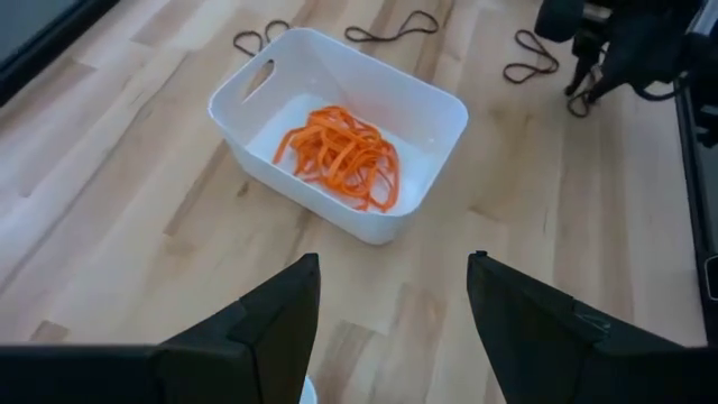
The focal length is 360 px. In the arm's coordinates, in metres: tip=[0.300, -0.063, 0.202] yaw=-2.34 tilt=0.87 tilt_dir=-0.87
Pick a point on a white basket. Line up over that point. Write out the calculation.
White basket: at (325, 74)
Spot straight below the gripper: (345, 357)
Error right in the picture ≈ -0.029 m
Error up in the picture ≈ 0.271 m
Picture right, in the arm's axes = (cos(yaw), sin(yaw)) = (cos(-2.34), sin(-2.34)) = (-0.696, -0.718)
Picture up, in the arm's axes = (-sin(yaw), cos(yaw)) = (0.718, -0.696)
Move = error right * picture right + error up * picture up = -0.029 * (-0.696, -0.718) + 0.271 * (0.718, -0.696) = (0.215, -0.168) m
Goal = tip + move = (0.300, -0.063) + (0.215, -0.168) = (0.515, -0.231) m
Length of the move = sqrt(0.215^2 + (-0.168)^2) = 0.273 m
Lined up to begin with (within 0.02 m)? 0.273 >= 0.02, so no
